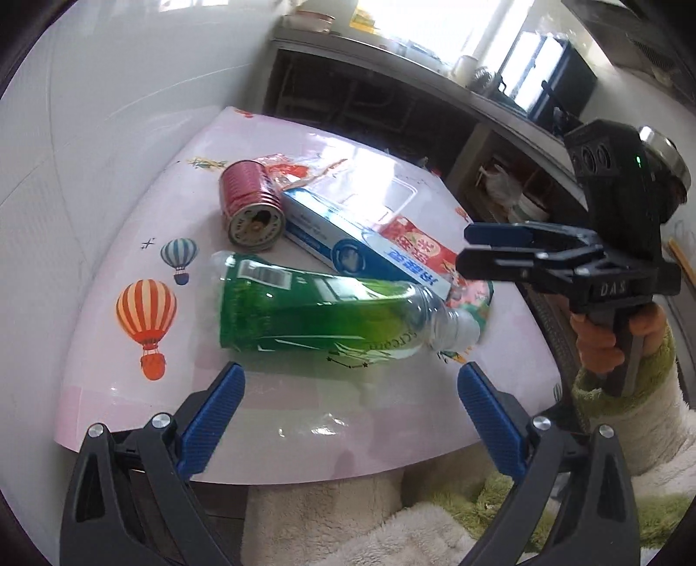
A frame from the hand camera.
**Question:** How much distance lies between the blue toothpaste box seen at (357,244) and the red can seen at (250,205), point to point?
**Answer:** 10.8 centimeters

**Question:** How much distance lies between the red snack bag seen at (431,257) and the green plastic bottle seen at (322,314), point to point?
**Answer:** 23.9 centimeters

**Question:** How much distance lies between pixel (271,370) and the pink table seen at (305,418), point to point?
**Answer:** 4.5 centimeters

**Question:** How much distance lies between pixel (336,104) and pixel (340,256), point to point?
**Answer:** 147.0 centimeters

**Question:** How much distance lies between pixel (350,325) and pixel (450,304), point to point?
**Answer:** 17.3 centimeters

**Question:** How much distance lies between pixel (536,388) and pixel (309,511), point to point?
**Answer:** 30.7 centimeters

